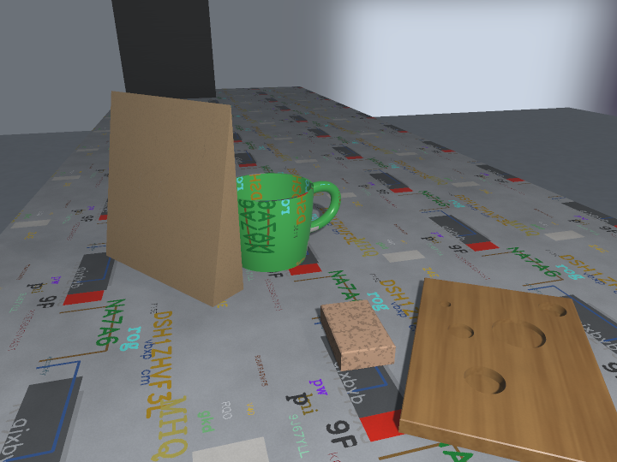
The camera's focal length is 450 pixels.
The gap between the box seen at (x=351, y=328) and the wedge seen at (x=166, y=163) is 2.9 in.
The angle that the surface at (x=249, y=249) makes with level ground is 82°.
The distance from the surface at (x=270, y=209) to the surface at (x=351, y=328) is 4.6 in.
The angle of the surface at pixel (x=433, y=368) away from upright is 90°.
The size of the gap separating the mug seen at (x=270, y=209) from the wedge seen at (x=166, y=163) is 0.7 in.
